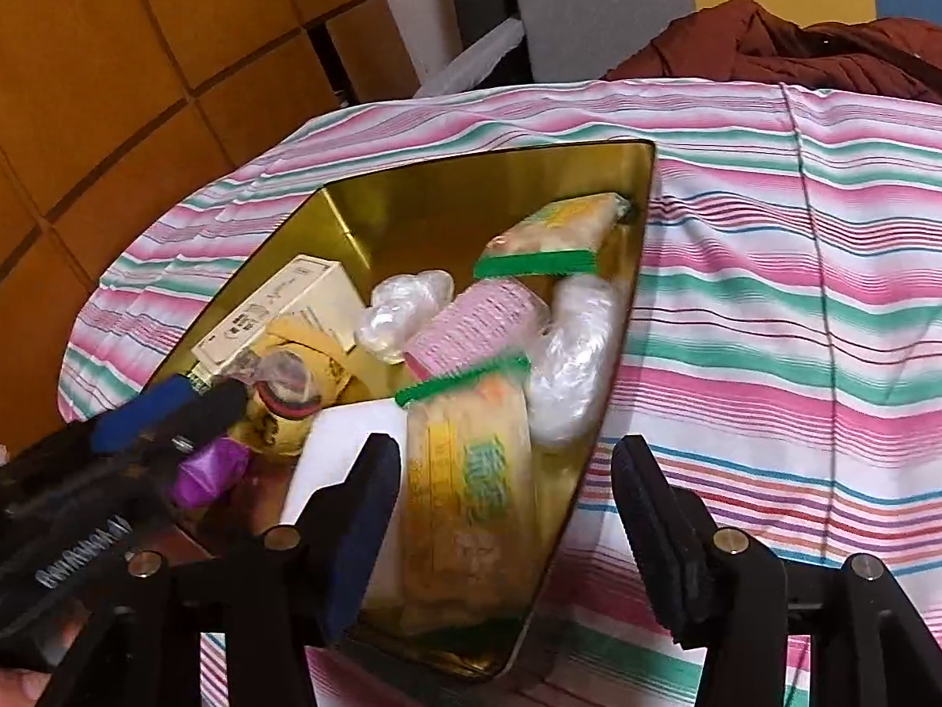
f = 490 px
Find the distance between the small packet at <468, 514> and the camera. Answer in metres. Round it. 0.15
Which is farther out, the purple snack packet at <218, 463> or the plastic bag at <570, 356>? purple snack packet
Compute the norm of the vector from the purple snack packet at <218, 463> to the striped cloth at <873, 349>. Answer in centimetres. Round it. 33
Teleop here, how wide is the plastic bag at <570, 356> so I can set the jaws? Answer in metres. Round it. 0.03
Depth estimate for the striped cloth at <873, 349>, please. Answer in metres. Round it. 0.18
